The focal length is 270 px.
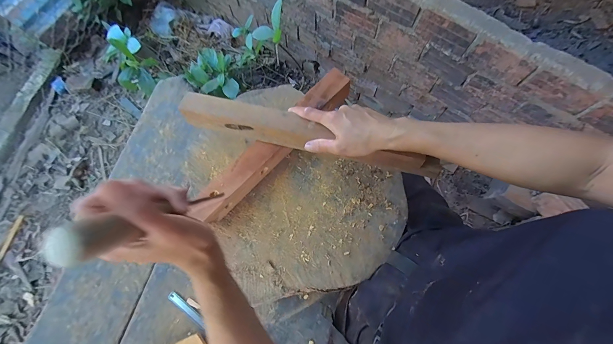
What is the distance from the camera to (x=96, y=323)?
0.646 metres

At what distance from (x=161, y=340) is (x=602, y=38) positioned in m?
2.081

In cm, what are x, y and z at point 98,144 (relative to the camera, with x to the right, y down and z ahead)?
(-104.1, -13.9, 137.0)

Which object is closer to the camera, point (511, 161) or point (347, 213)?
point (511, 161)

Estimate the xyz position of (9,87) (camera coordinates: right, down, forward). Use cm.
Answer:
(-160.1, -45.9, 148.6)

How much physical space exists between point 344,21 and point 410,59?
0.292m

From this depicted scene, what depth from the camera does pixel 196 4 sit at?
1585mm

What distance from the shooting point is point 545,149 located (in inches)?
11.25

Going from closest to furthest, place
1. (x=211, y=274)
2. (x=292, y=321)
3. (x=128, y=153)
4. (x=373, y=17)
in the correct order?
(x=211, y=274), (x=292, y=321), (x=128, y=153), (x=373, y=17)

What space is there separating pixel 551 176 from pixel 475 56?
66.2 centimetres

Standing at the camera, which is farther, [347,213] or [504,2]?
[504,2]

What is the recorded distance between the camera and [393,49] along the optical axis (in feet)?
3.201

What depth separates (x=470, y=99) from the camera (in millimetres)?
942

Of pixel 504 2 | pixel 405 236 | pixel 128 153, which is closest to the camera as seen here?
pixel 405 236

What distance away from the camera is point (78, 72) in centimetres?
152.5

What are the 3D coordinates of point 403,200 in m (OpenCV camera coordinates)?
(0.172, 0.050, 0.477)

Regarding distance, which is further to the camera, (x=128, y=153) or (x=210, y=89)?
(x=210, y=89)

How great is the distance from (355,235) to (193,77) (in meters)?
1.007

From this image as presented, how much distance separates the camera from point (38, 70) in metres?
1.441

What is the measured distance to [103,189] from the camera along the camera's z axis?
198 millimetres

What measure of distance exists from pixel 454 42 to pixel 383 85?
390 millimetres

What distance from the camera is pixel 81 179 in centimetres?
132.7

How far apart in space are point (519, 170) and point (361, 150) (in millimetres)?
181
